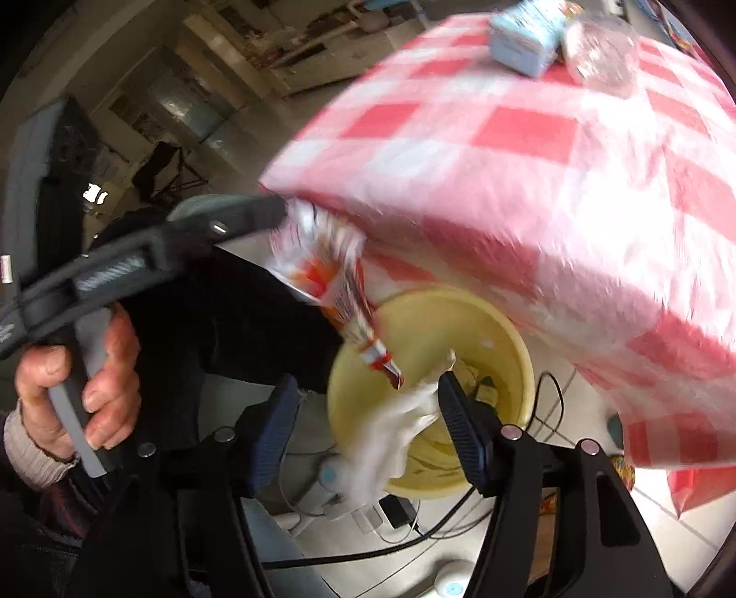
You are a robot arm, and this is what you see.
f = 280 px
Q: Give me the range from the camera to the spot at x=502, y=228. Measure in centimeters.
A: roughly 10.5 cm
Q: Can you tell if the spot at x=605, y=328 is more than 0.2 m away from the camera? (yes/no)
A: no
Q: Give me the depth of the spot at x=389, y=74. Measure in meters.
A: roughly 0.233 m
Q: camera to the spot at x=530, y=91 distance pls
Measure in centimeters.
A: roughly 13.2 cm
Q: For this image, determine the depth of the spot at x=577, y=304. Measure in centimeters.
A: roughly 8.2 cm
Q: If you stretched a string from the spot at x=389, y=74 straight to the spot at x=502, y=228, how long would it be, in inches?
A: roughly 10.3 in
